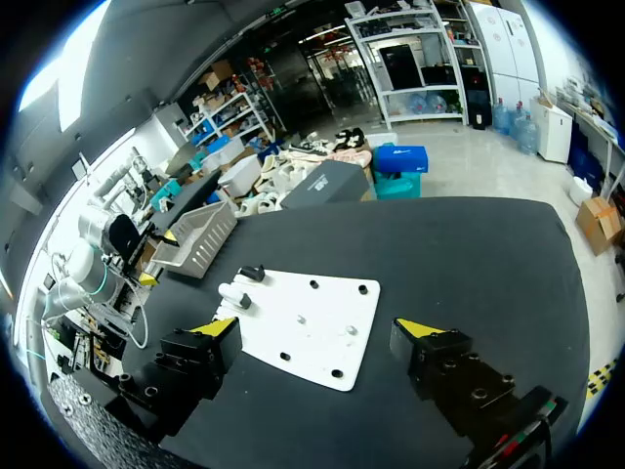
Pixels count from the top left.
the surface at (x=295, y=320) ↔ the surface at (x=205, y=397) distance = 24.1cm
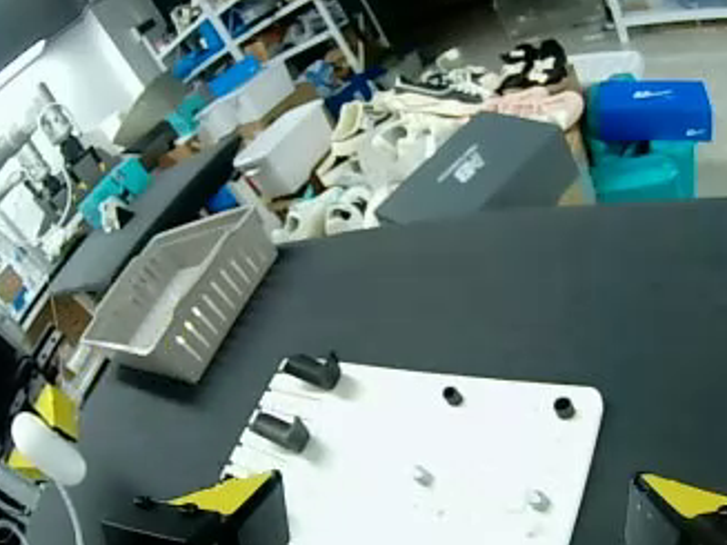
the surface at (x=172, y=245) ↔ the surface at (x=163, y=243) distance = 2.3cm
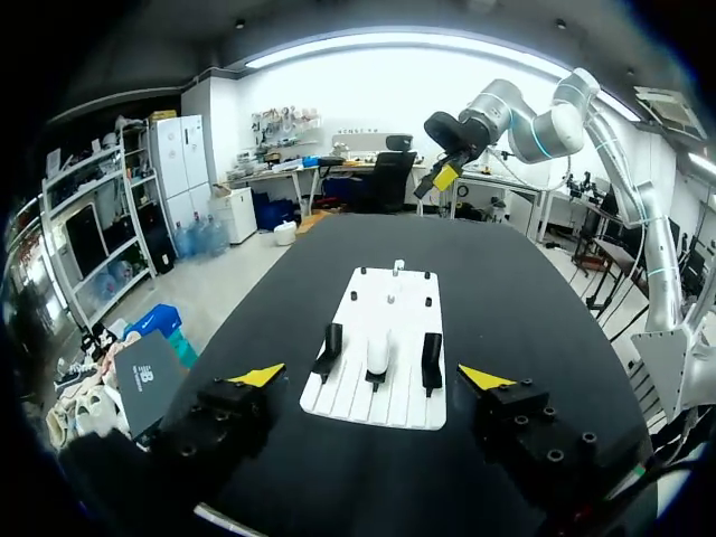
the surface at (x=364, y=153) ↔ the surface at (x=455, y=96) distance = 146.8cm
